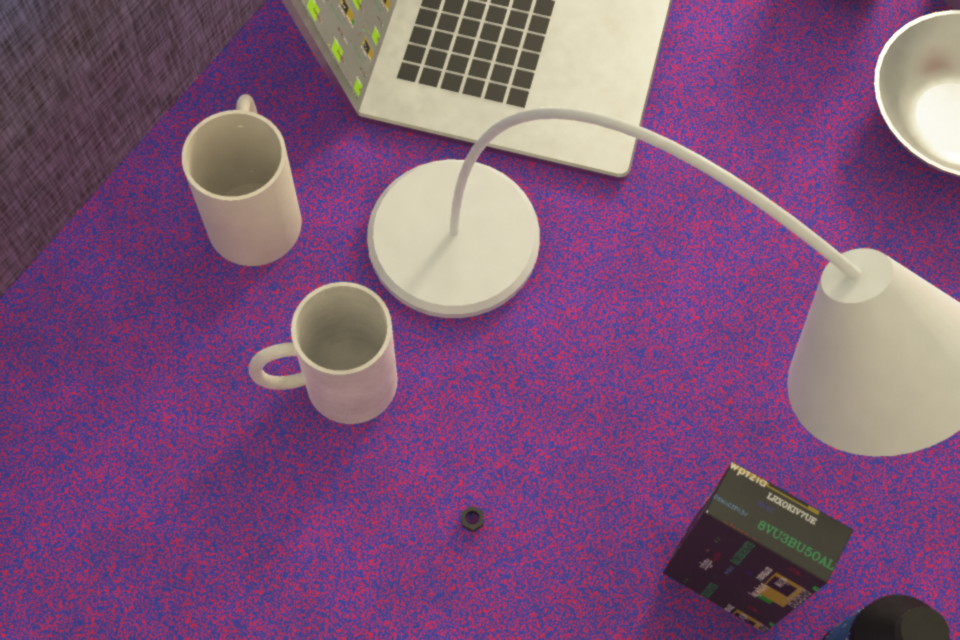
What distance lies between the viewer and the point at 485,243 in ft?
3.463

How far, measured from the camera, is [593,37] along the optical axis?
1141 millimetres

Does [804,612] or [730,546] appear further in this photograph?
[804,612]

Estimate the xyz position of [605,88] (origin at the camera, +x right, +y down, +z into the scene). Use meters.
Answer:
(0.106, -0.195, 1.121)

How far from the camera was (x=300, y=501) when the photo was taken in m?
0.990

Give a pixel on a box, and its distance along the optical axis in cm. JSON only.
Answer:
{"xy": [757, 549], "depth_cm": 81.7}

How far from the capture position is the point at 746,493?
819 mm

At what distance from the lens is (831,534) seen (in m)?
0.810

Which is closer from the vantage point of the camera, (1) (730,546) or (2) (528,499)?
(1) (730,546)

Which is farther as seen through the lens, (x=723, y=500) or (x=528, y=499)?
(x=528, y=499)

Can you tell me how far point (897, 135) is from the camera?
3.517ft

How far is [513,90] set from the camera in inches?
43.98

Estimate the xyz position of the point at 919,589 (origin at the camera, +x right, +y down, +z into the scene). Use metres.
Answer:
(0.321, 0.197, 0.973)

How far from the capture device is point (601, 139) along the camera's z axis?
110.2 centimetres

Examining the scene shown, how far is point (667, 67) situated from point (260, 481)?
0.492 m

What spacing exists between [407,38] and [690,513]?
0.465 m

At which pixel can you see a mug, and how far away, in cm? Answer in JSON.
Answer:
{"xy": [339, 343], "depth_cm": 103.5}

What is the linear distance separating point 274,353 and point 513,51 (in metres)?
0.363

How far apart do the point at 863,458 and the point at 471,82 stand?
17.32 inches
